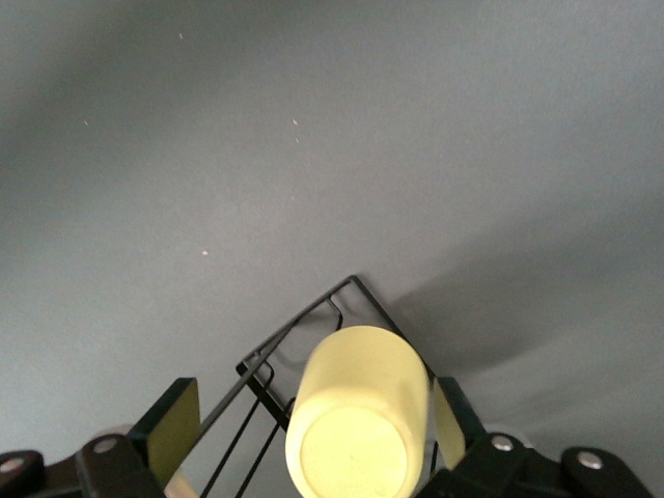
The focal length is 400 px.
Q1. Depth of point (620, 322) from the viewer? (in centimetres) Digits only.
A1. 27.2

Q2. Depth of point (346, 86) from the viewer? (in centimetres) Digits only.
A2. 28.1

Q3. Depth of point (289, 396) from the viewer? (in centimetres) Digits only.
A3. 34.0

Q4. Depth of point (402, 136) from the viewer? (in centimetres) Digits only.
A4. 27.9

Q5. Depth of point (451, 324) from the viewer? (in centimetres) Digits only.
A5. 29.8

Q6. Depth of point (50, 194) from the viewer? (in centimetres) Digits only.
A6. 35.4

